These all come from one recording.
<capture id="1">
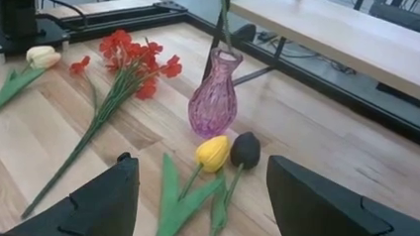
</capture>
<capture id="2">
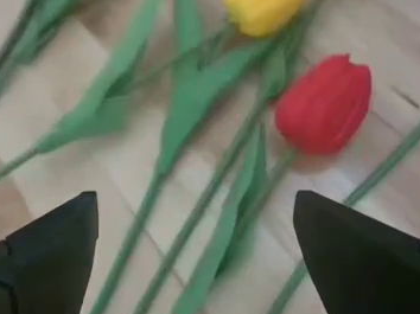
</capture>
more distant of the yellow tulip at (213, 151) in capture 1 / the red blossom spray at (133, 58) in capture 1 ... red blossom spray
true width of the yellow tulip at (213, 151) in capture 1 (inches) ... 1.7
